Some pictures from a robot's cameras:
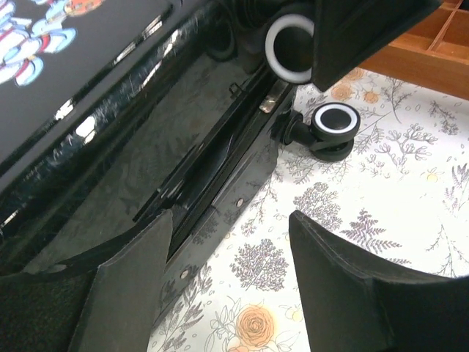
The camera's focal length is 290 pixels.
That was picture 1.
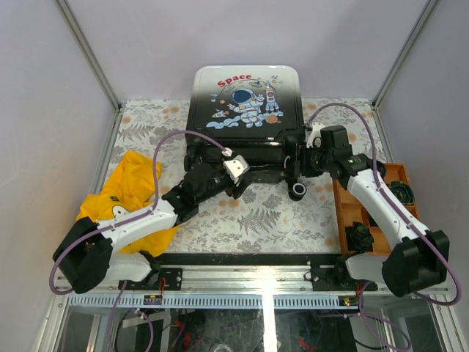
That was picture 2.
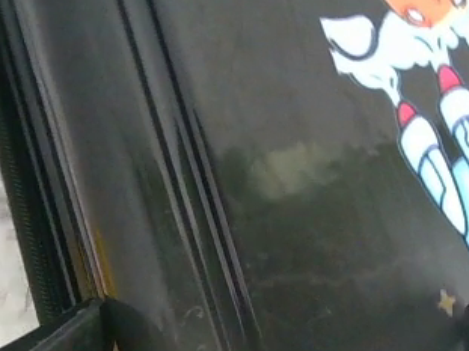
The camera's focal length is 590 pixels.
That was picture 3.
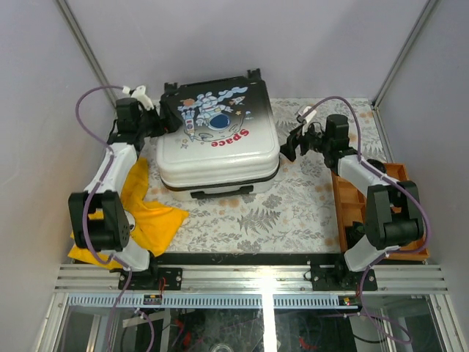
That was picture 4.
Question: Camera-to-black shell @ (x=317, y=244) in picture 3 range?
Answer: 135 millimetres from the camera.

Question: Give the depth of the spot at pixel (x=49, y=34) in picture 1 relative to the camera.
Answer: Roughly 201 millimetres.

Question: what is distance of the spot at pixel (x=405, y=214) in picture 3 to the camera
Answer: Estimated at 141 millimetres.

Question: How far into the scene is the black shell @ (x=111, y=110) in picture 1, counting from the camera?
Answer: Depth: 152 millimetres.

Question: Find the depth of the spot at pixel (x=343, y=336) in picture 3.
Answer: About 131 millimetres.

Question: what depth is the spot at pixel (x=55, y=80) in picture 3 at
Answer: 144 millimetres.

